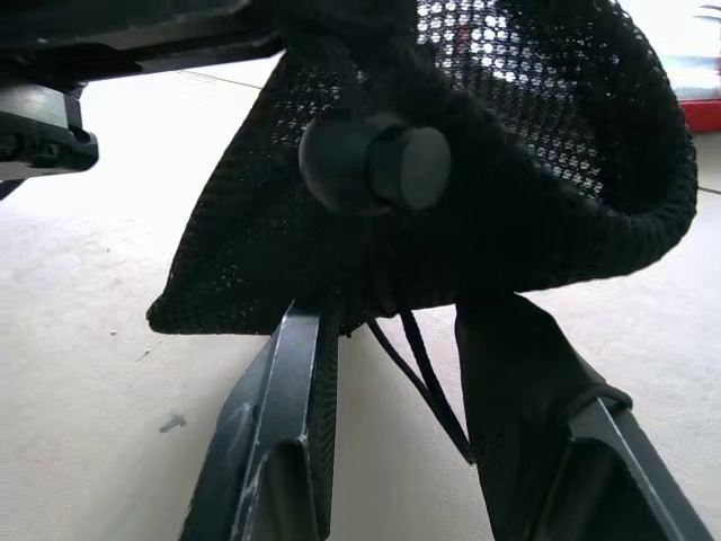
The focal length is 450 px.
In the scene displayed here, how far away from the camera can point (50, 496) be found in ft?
0.397

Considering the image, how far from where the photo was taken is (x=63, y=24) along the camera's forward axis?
7.2cm

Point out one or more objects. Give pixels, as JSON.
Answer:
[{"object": "round cord stopper", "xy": [379, 162]}, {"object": "thin cord", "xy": [429, 386]}]

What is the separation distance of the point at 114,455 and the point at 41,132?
0.090 meters

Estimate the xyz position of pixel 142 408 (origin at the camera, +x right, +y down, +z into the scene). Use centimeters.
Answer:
(-6.7, 4.3, 14.0)

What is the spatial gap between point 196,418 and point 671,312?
168mm

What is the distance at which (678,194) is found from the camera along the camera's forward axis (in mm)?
83

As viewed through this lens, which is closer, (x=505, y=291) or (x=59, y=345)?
(x=505, y=291)

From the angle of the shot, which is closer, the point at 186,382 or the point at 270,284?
the point at 270,284

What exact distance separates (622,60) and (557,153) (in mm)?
24

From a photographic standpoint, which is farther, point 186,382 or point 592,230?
point 186,382

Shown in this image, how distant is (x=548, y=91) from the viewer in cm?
9.2

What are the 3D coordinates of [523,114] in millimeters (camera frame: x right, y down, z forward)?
(35, -32, 91)

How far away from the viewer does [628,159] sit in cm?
9.0

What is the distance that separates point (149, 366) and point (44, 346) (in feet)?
0.144

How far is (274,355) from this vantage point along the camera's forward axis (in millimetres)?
68

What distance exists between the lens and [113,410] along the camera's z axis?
0.140 meters

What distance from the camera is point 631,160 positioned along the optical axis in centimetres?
8.9
